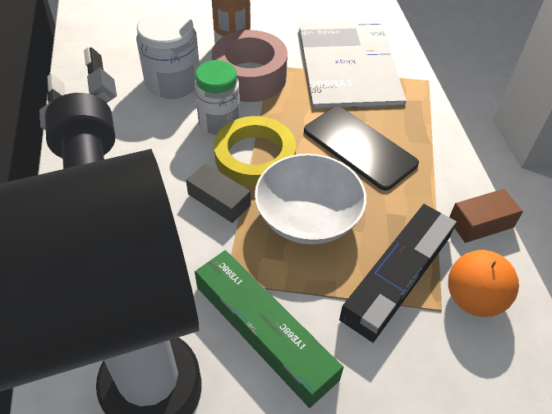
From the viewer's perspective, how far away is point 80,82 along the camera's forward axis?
2.998 ft

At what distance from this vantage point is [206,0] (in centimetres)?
106.3

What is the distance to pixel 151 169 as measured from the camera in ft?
0.72

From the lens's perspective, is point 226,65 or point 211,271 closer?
point 211,271

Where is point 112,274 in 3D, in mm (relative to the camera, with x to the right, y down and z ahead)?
(-57, 24, 204)

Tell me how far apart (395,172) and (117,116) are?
1.360 feet

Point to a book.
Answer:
(350, 65)

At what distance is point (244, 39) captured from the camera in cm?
91.2

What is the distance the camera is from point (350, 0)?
3.518 feet

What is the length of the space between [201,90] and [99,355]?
23.91 inches

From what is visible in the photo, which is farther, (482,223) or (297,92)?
(297,92)

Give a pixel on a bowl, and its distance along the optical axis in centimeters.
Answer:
[310, 198], 76.9 centimeters

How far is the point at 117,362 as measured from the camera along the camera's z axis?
19.23 inches

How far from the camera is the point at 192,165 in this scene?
810 mm

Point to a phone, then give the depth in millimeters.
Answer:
[361,148], 822 millimeters

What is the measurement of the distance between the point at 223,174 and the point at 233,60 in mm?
235

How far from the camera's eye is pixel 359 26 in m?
1.00

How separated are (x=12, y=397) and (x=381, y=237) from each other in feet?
1.50

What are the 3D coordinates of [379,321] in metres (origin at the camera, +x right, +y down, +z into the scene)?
(0.111, 0.122, 0.625)

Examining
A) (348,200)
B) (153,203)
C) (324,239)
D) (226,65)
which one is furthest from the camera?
(226,65)
